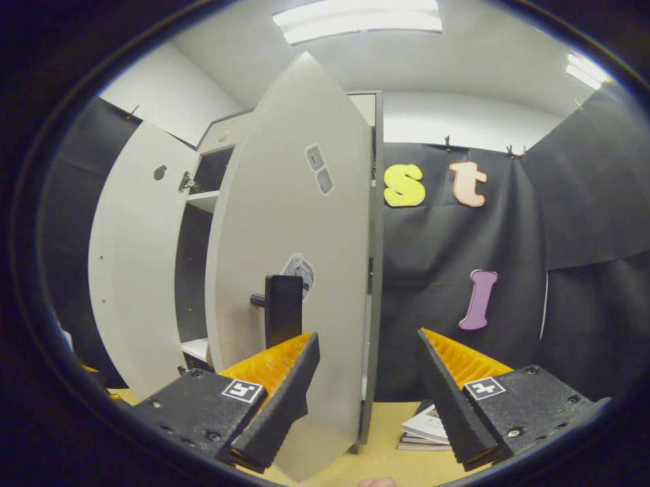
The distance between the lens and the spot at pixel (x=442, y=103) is 116.2 cm.
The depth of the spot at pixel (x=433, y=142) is 94.0 cm.
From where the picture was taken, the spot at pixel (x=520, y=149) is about 68.4 cm away.
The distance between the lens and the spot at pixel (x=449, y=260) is 74.5 cm.
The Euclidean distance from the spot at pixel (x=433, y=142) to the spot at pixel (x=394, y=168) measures 33.5 cm.
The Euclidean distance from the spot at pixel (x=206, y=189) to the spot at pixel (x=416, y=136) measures 107.6 cm.
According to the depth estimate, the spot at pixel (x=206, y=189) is 56.2 cm from the camera.
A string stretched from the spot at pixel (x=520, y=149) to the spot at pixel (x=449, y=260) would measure 85.1 cm.
